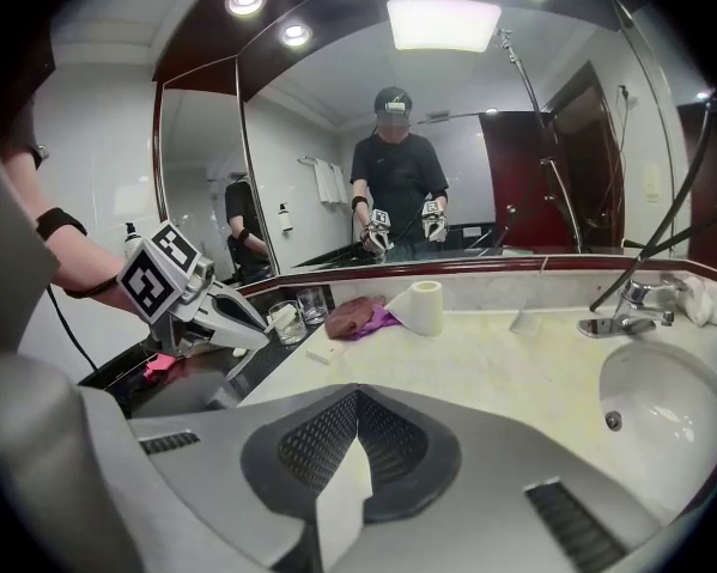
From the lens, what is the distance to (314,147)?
132.3cm

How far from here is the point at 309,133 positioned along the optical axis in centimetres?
126.3

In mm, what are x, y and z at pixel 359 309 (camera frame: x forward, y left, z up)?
(447, -3, -57)

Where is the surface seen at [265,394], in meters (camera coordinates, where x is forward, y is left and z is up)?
(0.283, 0.175, -0.200)

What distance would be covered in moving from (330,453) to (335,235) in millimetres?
1620

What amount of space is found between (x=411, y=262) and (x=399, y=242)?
654mm

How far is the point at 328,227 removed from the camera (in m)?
1.484

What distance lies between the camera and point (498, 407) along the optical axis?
0.573 feet

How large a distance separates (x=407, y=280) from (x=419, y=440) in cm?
41.1

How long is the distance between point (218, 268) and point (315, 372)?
6.113ft

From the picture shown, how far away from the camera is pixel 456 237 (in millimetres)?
2253

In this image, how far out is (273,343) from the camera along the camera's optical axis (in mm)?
454

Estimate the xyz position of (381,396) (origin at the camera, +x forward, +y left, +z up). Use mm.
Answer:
(86, -12, -58)

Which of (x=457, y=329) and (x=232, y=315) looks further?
(x=457, y=329)

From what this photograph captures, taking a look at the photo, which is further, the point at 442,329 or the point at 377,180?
the point at 377,180

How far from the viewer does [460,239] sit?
7.354 feet

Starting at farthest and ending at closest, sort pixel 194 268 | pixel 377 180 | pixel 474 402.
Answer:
pixel 377 180
pixel 474 402
pixel 194 268

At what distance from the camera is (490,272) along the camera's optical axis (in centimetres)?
35.4

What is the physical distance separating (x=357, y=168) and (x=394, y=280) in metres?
0.868

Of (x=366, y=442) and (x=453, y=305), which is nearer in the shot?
(x=366, y=442)

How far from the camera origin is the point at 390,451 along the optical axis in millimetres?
66

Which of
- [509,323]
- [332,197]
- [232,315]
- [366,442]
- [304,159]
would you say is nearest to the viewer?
[366,442]

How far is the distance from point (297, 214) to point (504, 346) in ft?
4.162
